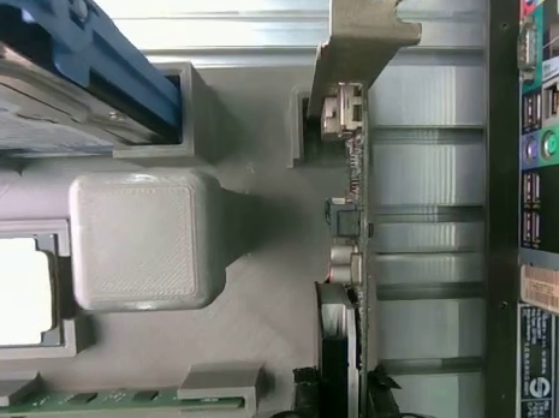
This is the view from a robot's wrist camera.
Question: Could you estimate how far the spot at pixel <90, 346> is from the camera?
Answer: Maybe 23.9 centimeters.

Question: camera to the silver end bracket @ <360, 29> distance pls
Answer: The silver end bracket @ <360, 29> sits about 10.9 centimeters away.

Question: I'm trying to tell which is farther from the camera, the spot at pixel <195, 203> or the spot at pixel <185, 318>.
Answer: The spot at pixel <185, 318>, it's more distant.

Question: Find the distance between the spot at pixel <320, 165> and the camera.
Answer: Somewhere near 23.6 centimeters.

